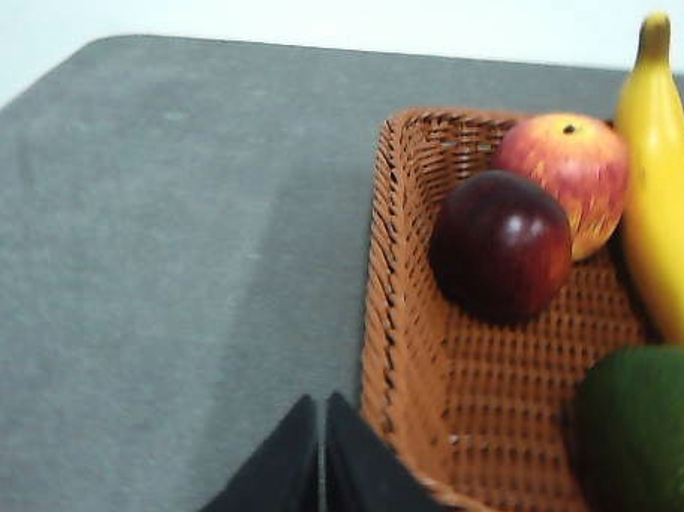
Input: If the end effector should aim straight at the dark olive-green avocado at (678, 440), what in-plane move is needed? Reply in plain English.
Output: Move the gripper 106 mm to the right and 54 mm down.
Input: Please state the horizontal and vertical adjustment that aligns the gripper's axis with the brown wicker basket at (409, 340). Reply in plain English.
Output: Aligning the claw with the brown wicker basket at (409, 340) in the gripper's own frame takes 29 mm to the right and 41 mm down.
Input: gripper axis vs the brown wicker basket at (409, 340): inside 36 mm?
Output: no
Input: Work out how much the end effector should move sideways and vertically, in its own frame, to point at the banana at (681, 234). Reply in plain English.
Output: Aligning the claw with the banana at (681, 234) in the gripper frame takes 166 mm to the right and 33 mm down.
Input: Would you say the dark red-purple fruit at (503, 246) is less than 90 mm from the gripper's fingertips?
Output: no
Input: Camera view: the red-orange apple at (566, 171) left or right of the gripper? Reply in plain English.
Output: Easy: right.
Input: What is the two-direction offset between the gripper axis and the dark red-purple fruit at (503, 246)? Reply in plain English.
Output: The sideways and vertical offset from the gripper's axis to the dark red-purple fruit at (503, 246) is 76 mm to the right and 29 mm down.
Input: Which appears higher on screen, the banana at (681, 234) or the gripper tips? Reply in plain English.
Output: In the shot, the banana at (681, 234) appears higher than the gripper tips.
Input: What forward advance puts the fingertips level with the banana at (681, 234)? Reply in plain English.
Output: 196 mm in the pointing direction.
